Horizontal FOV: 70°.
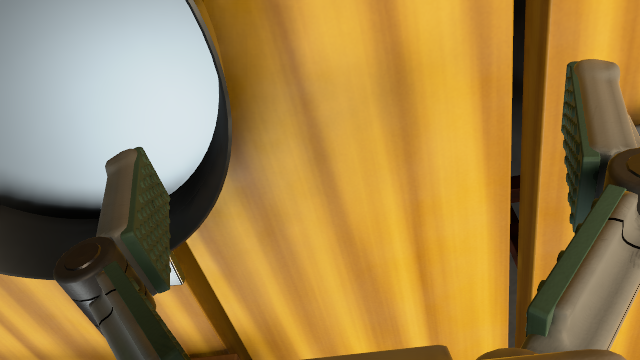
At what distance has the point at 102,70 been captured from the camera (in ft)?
0.791

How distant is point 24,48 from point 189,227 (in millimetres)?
123

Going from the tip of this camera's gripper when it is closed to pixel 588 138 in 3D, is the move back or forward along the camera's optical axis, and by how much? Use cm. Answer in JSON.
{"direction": "back", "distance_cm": 4.9}

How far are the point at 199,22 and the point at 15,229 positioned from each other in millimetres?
206

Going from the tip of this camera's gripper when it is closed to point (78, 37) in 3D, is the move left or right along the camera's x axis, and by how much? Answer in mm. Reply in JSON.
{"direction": "left", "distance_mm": 130}

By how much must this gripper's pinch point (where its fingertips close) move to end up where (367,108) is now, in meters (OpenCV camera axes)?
(0.017, -0.025, 0.099)

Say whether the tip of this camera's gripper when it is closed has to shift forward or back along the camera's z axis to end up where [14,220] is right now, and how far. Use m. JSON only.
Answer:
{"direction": "forward", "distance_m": 0.139}

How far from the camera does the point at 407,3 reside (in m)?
0.222

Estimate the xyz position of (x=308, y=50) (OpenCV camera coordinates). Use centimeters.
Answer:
(-0.6, -6.7, 23.7)

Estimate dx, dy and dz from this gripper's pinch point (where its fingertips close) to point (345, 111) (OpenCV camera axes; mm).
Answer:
(5, -24, 100)

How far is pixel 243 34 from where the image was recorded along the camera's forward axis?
0.764ft

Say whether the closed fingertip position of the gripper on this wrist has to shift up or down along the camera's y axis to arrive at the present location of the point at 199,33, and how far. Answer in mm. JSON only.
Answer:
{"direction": "up", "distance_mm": 58}

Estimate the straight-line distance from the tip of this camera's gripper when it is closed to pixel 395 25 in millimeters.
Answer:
98

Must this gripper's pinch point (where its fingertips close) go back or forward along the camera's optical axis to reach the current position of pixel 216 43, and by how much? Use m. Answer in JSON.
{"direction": "forward", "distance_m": 0.053}

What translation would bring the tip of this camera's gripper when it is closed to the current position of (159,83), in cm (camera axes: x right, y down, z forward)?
(-9.4, -3.7, 8.7)

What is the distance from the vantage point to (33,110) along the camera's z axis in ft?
0.841

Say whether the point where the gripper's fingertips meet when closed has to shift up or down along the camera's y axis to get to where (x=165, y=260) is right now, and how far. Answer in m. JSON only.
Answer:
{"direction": "down", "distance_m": 0.039}

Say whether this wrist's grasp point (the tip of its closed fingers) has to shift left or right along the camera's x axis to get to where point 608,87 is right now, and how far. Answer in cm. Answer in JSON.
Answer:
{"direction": "right", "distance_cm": 6.8}

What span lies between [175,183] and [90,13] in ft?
0.346

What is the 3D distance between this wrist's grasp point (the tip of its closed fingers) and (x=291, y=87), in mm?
102
